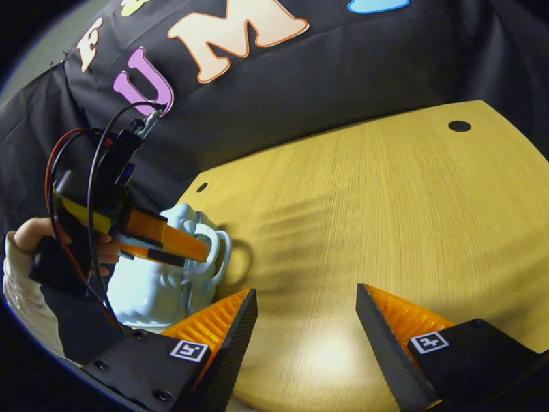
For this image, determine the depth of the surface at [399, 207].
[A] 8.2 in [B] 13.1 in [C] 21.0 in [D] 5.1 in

[B] 13.1 in

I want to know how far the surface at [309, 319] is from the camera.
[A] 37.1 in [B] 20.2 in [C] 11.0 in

[C] 11.0 in

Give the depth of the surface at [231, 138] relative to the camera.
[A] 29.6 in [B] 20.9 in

[A] 29.6 in

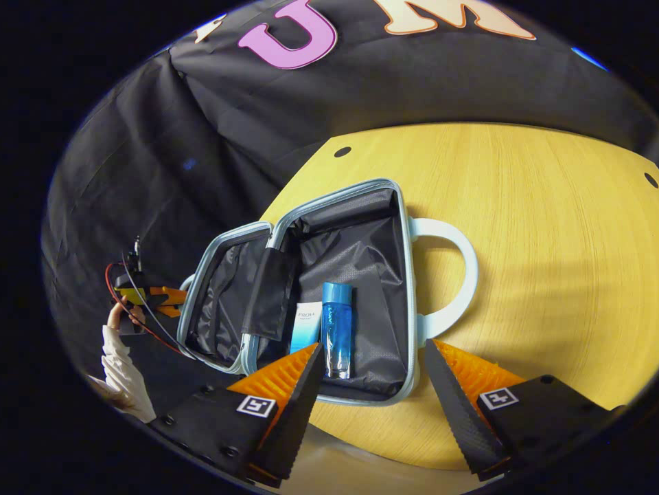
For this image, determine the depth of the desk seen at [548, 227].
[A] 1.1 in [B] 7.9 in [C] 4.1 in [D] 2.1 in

[B] 7.9 in

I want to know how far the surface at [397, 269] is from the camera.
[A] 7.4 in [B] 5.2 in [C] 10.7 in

[C] 10.7 in

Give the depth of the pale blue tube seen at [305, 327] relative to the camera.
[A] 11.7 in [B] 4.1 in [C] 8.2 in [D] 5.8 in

[A] 11.7 in

